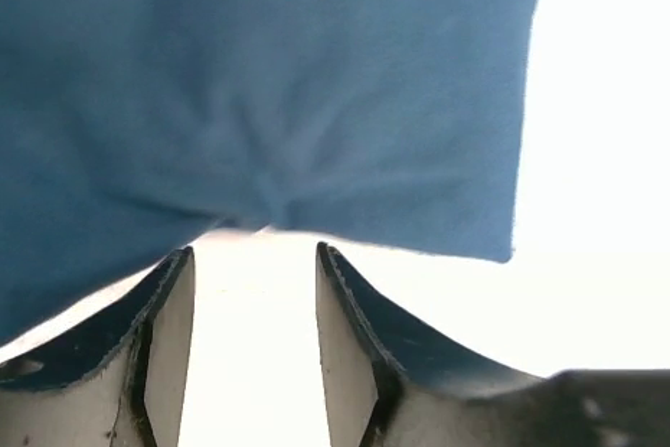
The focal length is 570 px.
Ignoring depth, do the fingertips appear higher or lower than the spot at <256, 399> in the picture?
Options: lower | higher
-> higher
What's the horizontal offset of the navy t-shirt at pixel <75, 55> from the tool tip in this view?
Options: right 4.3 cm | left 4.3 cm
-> left 4.3 cm
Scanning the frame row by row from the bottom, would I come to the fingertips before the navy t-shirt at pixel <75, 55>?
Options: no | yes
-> yes
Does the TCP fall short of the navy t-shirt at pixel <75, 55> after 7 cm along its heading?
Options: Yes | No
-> No
